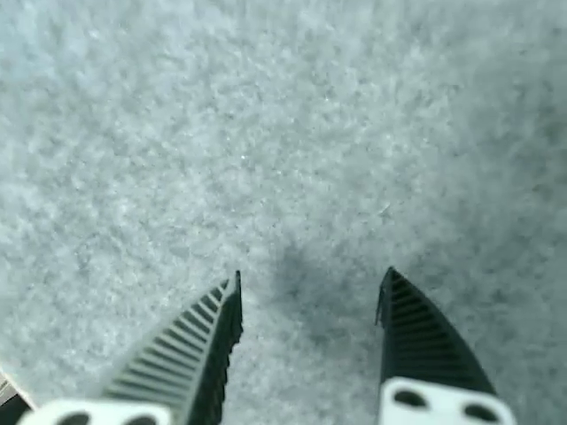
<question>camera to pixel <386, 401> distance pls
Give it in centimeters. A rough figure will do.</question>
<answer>From where the picture was taken, pixel <386, 401> is about 7 centimeters away.</answer>
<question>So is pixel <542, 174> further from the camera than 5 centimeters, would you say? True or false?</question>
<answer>True</answer>
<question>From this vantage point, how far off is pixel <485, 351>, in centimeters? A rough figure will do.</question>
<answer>The camera is separated from pixel <485, 351> by 13 centimeters.</answer>
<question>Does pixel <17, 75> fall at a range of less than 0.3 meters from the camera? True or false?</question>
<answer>True</answer>
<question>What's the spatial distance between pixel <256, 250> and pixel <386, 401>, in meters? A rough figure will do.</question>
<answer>The actual distance between pixel <256, 250> and pixel <386, 401> is close to 0.07 meters.</answer>
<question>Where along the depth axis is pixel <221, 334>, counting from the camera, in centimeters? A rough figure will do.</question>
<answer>The distance between the lens and pixel <221, 334> is 10 centimeters.</answer>
